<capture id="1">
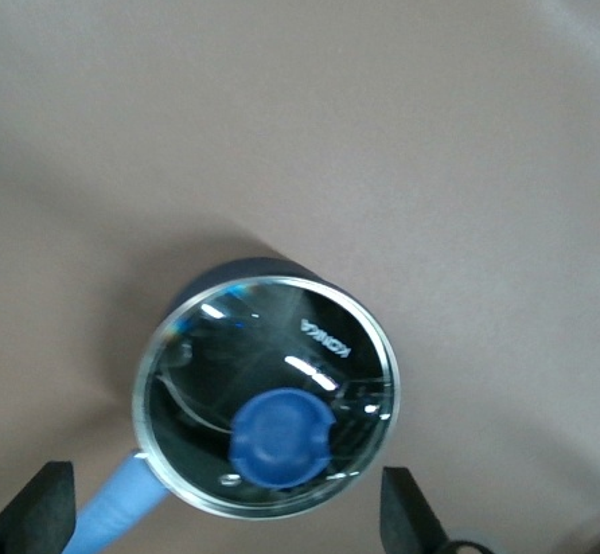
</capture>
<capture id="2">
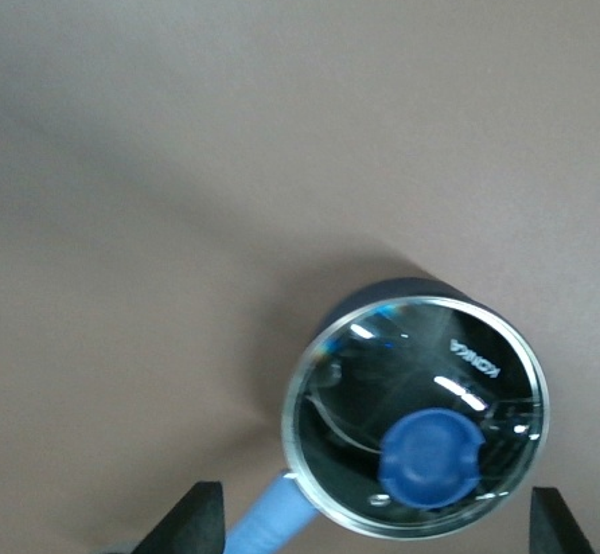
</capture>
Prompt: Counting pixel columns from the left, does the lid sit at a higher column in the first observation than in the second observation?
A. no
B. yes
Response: A

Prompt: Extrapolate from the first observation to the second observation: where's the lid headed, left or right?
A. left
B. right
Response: B

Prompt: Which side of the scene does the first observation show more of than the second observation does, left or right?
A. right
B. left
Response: A

